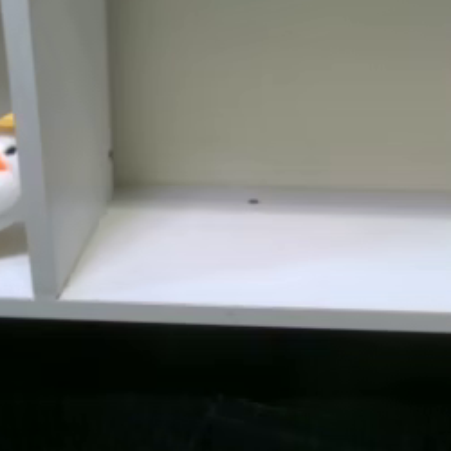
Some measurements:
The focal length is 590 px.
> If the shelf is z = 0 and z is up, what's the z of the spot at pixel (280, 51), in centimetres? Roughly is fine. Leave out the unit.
10
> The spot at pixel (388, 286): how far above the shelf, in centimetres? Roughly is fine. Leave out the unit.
0
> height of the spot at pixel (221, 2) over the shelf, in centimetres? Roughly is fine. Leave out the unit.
13
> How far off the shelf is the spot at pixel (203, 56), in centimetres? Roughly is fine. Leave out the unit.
10
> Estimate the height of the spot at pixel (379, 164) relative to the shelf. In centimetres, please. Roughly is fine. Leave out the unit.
2
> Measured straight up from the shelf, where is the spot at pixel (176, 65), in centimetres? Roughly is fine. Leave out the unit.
9
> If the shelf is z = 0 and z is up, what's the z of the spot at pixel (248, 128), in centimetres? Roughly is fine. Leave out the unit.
5
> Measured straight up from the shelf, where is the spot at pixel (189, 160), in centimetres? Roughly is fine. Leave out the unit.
2
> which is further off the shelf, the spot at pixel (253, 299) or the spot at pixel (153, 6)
spot at pixel (153, 6)
